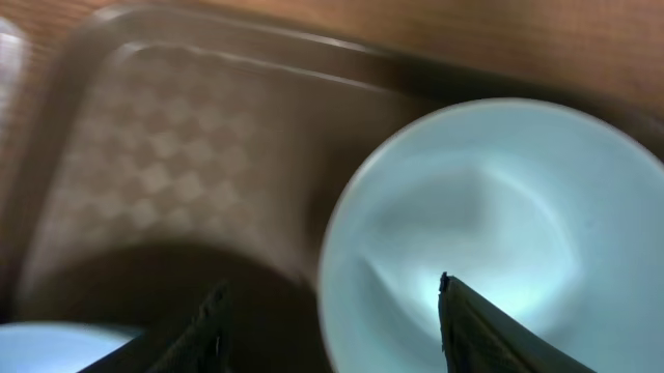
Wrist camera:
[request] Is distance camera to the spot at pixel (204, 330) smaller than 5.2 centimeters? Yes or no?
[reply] no
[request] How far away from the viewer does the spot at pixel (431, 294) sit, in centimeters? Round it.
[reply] 15
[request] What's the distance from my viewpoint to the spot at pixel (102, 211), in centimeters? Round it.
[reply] 16
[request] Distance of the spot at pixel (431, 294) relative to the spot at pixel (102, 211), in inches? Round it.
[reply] 6
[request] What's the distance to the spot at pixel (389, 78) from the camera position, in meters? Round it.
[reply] 0.16
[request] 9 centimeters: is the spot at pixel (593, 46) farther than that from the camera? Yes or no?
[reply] yes
